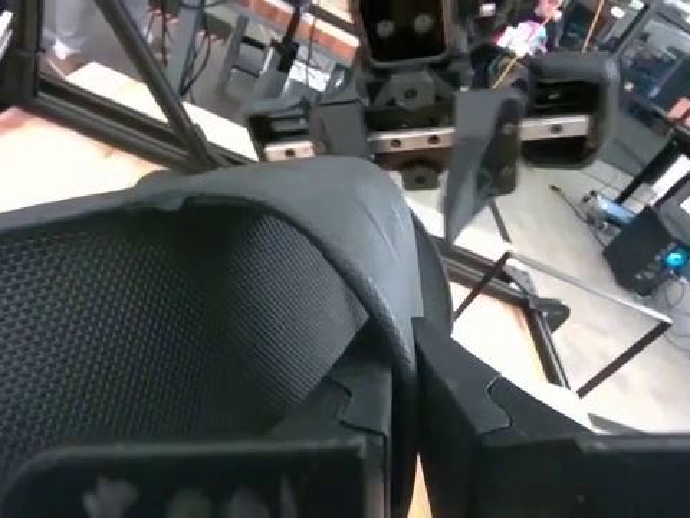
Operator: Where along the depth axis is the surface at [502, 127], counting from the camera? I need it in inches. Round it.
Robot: 8 inches
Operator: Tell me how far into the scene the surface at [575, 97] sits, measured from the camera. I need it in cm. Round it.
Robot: 22 centimeters
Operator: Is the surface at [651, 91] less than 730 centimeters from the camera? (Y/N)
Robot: Y
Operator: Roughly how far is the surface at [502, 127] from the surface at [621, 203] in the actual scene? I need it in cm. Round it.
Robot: 459 centimeters
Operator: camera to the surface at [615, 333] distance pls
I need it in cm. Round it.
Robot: 268 centimeters
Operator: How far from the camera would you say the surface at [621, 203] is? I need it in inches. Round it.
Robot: 161 inches
